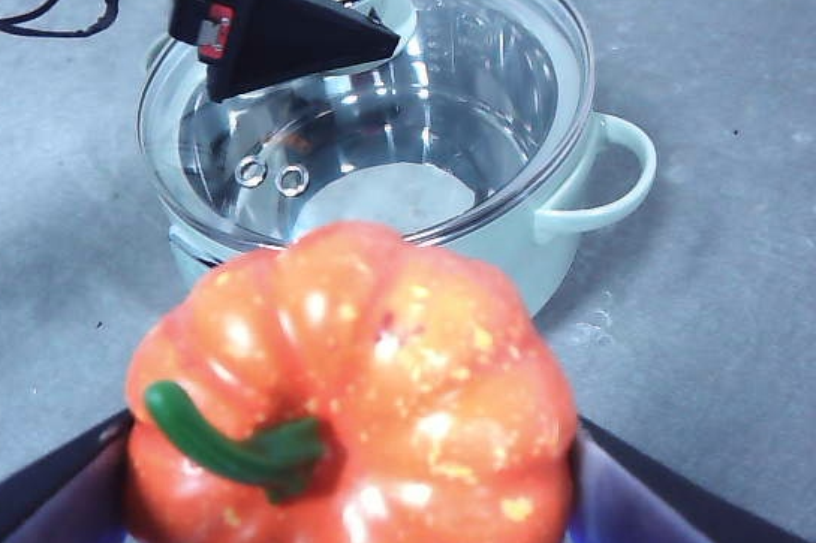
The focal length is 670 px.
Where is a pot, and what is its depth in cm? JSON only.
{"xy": [464, 144], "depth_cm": 46.3}
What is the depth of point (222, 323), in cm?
10.1
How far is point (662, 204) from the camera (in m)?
0.456
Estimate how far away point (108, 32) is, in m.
0.678
